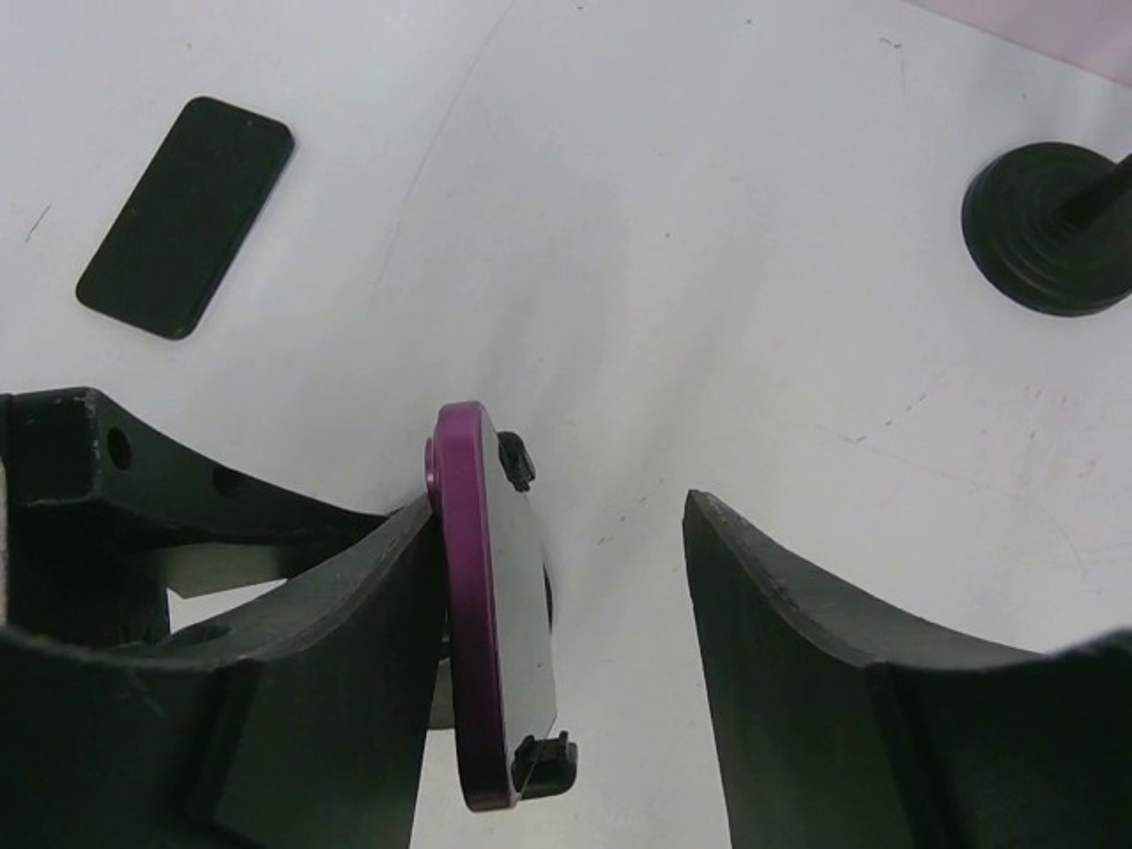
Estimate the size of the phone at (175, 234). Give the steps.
Physical size: about 14.8 cm
Opposite edges: (127, 322), (244, 110)
Size in the image = sqrt((244 - 127)^2 + (322 - 110)^2) = 242 px
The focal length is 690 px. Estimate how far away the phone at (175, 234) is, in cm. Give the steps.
Depth = focal length * physical size / size in the image = 690 * 14.8 / 242 = 42.2 cm
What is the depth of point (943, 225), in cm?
42.3
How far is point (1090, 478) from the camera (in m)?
0.385
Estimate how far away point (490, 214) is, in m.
0.415
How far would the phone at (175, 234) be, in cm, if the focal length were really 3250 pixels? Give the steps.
Depth = focal length * physical size / size in the image = 3250 * 14.8 / 242 = 198.8 cm
